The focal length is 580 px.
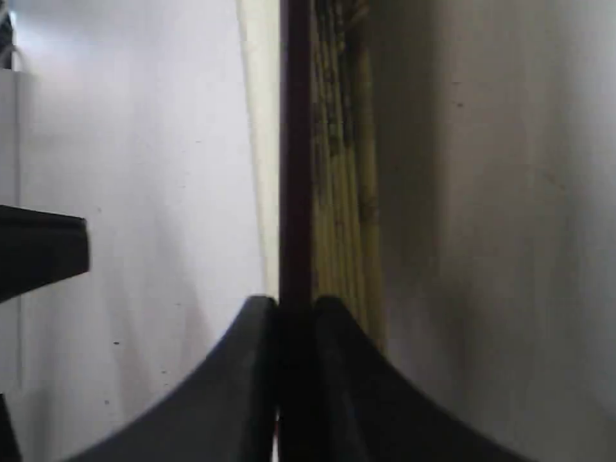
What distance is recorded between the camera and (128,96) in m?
0.372

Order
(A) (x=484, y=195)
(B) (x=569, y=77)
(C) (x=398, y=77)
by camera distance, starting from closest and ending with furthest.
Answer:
(B) (x=569, y=77) < (A) (x=484, y=195) < (C) (x=398, y=77)

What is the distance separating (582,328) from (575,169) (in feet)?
0.108

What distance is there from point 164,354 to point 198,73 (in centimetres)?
15.5

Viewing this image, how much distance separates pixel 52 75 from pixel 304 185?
540 mm

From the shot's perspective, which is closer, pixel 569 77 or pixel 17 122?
pixel 569 77

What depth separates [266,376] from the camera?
98 millimetres

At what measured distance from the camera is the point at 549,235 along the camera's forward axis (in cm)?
12.9

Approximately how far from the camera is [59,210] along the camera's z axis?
0.546 metres

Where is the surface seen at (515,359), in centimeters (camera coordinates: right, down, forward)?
(4.8, 2.9, 13.8)

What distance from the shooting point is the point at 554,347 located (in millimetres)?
130

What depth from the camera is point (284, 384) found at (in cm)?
10.6

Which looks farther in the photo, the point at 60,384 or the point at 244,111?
the point at 60,384

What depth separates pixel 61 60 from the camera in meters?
0.534

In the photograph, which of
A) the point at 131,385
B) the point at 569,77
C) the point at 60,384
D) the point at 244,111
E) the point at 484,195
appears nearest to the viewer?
the point at 569,77

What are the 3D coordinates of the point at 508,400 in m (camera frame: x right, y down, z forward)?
(0.047, 0.039, 0.140)

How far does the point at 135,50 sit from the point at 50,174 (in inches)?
10.75

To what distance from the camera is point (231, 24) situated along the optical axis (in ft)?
0.820

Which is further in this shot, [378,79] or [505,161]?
[378,79]

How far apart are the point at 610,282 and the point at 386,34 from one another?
9.2 centimetres

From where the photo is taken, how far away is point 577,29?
0.120 metres

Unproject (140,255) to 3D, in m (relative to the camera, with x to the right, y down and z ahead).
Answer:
(-0.103, 0.015, 0.359)
